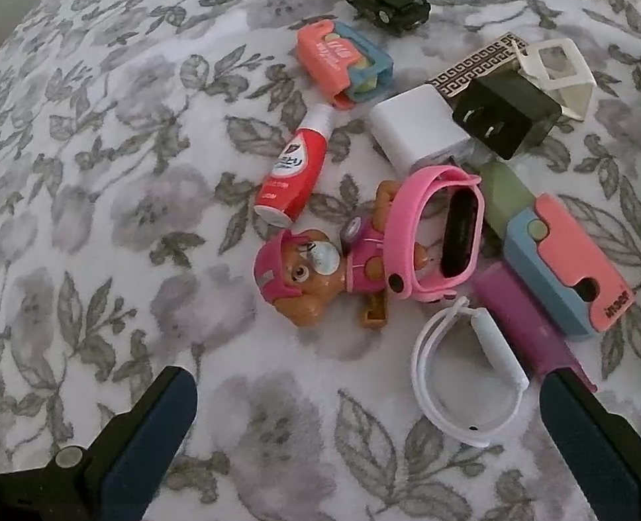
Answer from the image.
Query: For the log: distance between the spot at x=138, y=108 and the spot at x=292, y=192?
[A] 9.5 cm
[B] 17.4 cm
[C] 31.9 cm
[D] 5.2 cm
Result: B
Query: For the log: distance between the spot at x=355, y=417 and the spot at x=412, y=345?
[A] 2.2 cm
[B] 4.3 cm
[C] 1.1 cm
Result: B
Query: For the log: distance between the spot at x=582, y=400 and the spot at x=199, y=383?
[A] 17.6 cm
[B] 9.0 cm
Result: A
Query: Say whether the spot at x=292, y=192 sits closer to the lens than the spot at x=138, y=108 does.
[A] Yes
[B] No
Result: A
